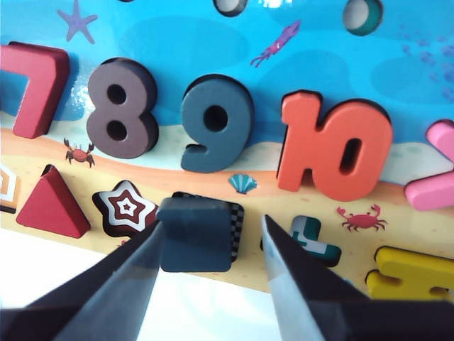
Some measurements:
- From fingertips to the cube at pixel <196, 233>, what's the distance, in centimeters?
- 0.8 cm
